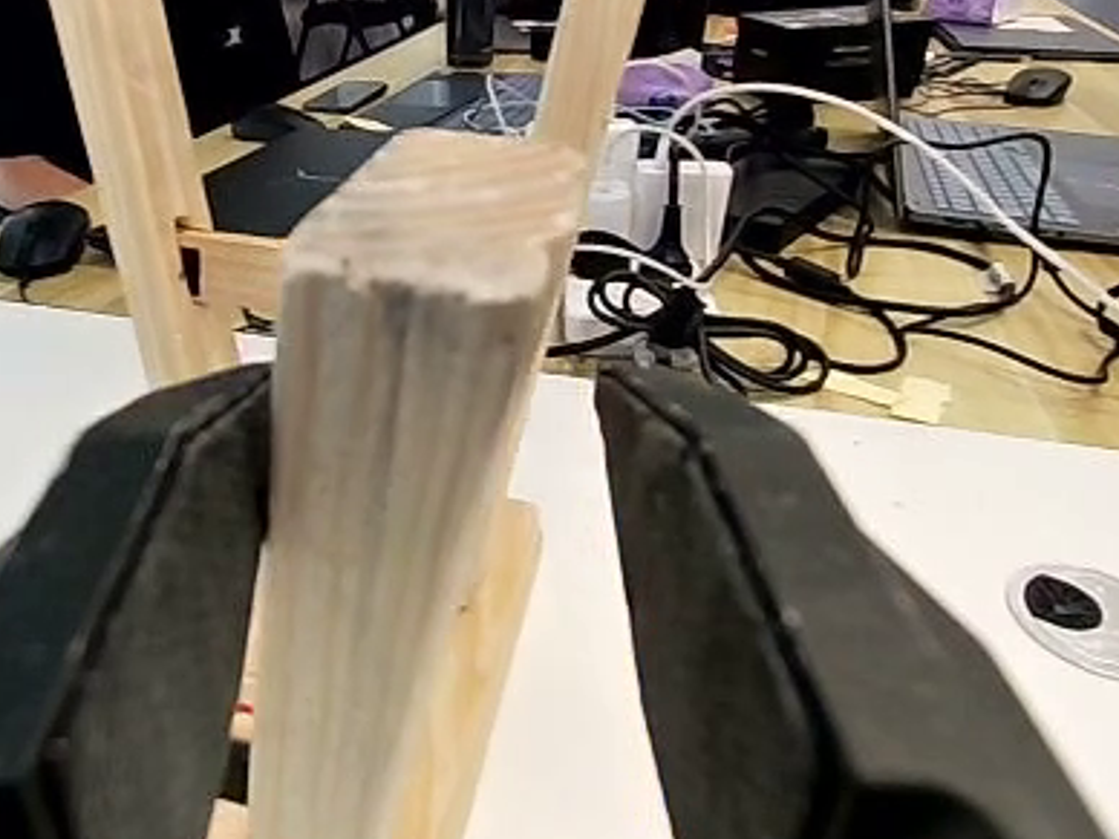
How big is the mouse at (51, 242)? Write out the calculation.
Real size ≈ 6.0 cm
Opposite edges: (0, 232), (82, 249)
Apparent size = sqrt((82 - 0)^2 + (249 - 232)^2) = 84 px
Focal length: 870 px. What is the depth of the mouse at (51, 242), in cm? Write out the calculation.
Distance = focal length * real size / apparent size = 870 * 6.0 / 84 = 62.1 cm
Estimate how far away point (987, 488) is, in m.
0.400
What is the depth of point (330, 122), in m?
1.038
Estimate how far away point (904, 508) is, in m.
0.388
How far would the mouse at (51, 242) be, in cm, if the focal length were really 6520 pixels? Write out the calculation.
Distance = focal length * real size / apparent size = 6520 * 6.0 / 84 = 465.7 cm
